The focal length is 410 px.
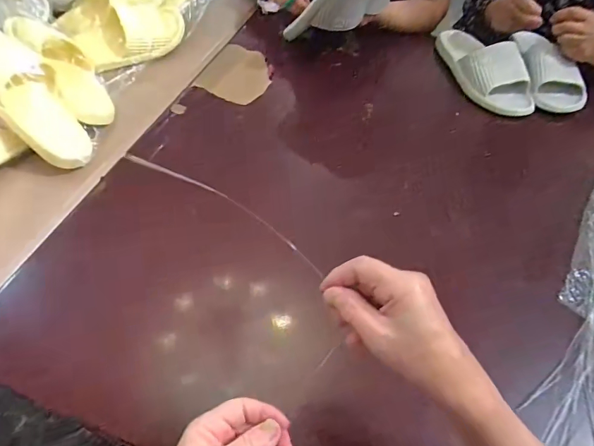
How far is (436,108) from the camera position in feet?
2.784

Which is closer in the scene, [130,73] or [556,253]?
[556,253]

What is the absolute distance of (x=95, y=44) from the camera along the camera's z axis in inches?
31.90

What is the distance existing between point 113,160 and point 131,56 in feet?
0.847

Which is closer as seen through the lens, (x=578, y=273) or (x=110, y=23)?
(x=578, y=273)

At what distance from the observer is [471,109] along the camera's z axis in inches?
32.05

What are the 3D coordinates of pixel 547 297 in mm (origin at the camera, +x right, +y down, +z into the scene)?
(341, 101, 554)

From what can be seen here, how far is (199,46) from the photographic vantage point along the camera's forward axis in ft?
3.071

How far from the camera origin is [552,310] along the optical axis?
547mm

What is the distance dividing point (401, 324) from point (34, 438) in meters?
1.197

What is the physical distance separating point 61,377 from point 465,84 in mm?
1252

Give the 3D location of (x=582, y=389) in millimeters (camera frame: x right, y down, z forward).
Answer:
(327, 190, 468)

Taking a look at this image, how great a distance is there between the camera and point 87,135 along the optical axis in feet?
2.176

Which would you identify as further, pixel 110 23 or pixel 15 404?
pixel 15 404

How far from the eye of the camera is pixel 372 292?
0.996ft

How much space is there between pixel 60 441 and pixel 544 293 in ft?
3.932

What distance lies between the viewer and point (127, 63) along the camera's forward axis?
0.804m

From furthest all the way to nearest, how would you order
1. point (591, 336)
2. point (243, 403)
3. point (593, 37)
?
point (593, 37) > point (591, 336) > point (243, 403)

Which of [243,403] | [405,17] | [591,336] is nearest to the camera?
[243,403]

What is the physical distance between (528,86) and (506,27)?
0.193 meters

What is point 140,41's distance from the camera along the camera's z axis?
0.810 meters

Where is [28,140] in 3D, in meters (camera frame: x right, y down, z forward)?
(-0.403, -0.123, 0.612)

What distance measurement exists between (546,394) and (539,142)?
445 mm
